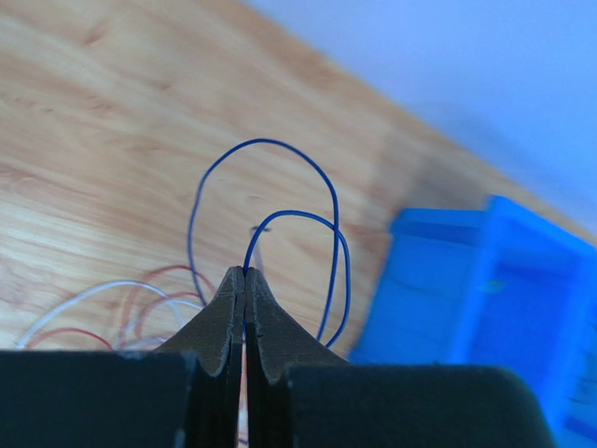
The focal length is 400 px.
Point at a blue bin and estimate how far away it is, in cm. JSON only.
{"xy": [461, 282], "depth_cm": 31.4}
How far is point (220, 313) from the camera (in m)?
0.098
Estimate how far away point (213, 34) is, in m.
0.314
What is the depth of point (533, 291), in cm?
39.5
